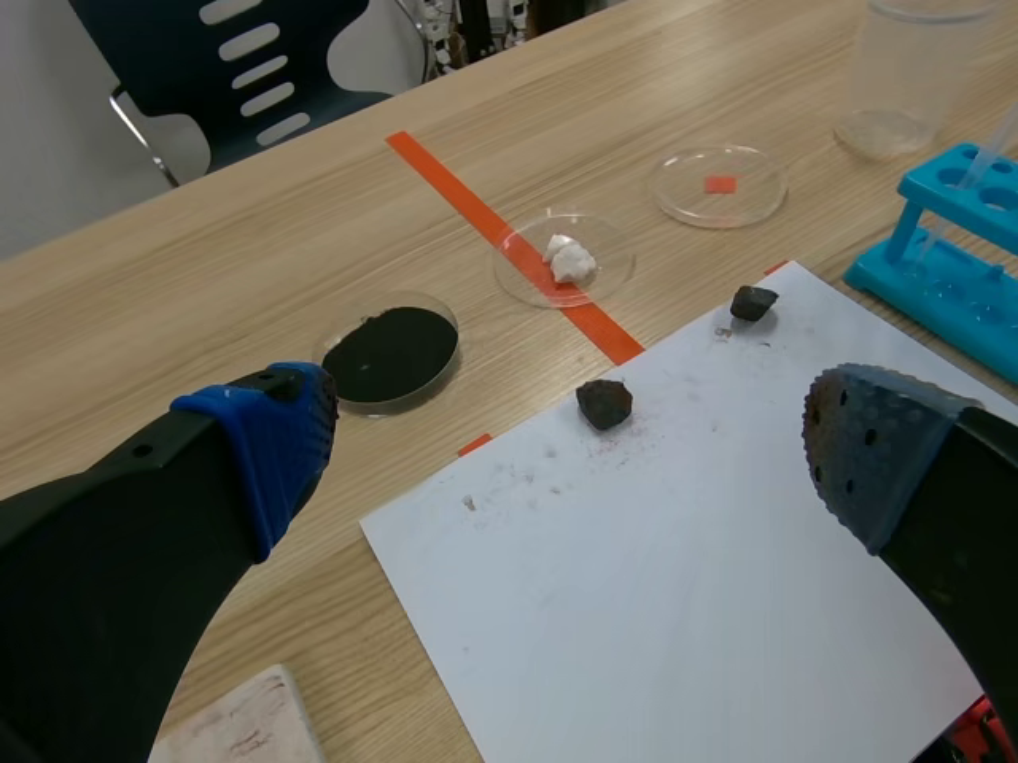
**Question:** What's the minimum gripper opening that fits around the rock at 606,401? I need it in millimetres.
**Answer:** That'd be about 25 millimetres.

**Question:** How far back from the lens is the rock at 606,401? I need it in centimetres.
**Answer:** I'd say 32.1 centimetres.

